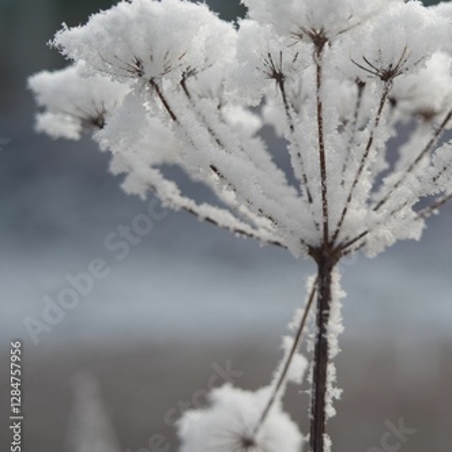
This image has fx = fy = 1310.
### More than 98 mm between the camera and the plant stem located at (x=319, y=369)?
Yes

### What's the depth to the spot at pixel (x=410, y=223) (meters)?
0.256

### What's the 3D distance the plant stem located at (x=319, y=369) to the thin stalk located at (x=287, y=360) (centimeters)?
2.0

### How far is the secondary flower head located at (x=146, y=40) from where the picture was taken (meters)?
0.229

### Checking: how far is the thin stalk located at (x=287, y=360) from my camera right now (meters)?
0.262

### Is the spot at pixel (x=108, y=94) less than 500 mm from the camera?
Yes

